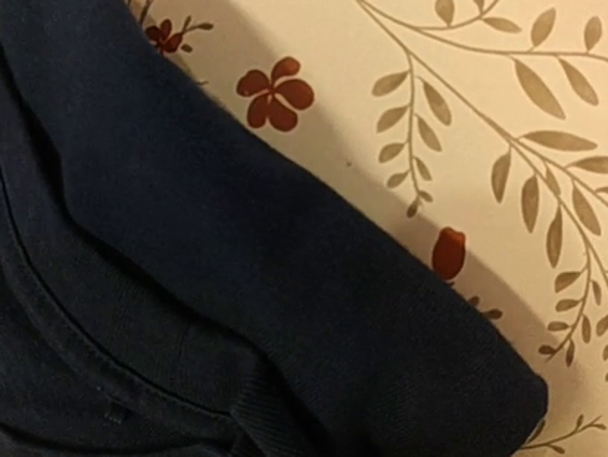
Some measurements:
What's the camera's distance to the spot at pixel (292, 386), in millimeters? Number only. 86
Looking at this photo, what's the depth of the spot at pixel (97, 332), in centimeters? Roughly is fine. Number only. 10
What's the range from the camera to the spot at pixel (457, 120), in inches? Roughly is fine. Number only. 4
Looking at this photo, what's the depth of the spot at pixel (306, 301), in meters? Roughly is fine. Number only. 0.09
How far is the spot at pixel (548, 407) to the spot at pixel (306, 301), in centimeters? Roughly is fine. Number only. 5
